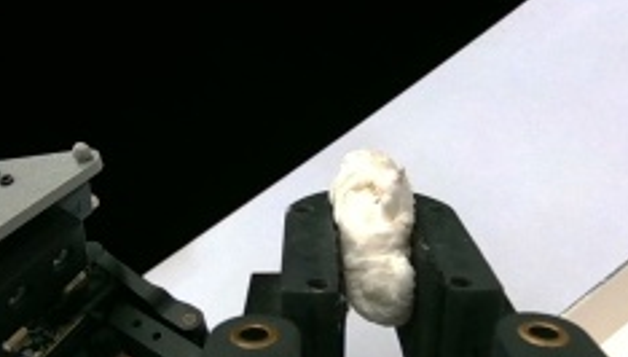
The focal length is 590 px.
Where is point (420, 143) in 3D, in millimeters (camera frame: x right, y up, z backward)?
(80, 26, -440)

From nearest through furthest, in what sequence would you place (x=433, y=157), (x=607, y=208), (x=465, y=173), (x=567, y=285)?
1. (x=567, y=285)
2. (x=607, y=208)
3. (x=465, y=173)
4. (x=433, y=157)

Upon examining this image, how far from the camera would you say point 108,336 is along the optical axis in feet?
0.734

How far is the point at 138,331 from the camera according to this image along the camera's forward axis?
22.4cm

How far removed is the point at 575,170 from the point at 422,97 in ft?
0.688

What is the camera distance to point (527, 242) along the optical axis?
0.943 feet

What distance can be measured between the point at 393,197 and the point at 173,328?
0.530ft

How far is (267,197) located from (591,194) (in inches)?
11.09

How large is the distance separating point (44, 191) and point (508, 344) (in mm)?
163

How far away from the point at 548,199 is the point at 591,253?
51 mm

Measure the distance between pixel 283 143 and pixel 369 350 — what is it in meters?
0.924

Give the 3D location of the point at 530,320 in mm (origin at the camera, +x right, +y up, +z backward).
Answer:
(26, -17, -70)

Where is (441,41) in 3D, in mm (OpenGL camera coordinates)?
(264, 282, -1219)

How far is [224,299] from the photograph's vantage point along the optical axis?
0.407 m

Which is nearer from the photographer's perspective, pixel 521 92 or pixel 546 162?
pixel 546 162

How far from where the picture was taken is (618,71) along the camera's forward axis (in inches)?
14.56

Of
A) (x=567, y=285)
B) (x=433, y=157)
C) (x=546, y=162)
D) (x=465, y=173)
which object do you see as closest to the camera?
(x=567, y=285)

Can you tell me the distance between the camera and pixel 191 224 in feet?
3.914

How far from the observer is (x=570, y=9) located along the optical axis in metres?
0.487

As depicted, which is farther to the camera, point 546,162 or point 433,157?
point 433,157

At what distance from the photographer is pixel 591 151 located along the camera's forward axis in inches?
12.54

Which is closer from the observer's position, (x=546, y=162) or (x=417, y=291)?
(x=417, y=291)

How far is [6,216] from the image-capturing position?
180 mm
